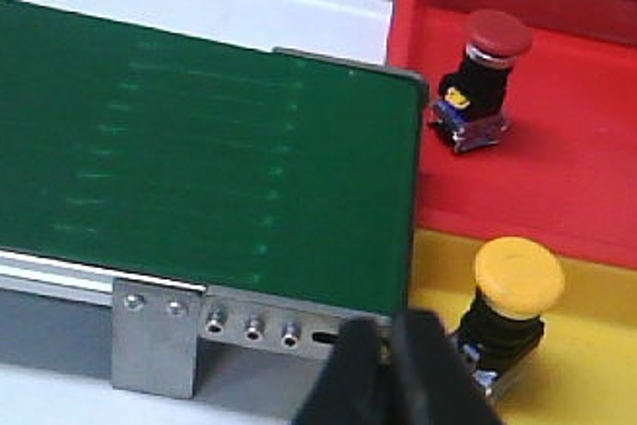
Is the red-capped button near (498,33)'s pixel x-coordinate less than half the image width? no
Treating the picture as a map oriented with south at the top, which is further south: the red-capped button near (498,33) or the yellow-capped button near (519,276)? the red-capped button
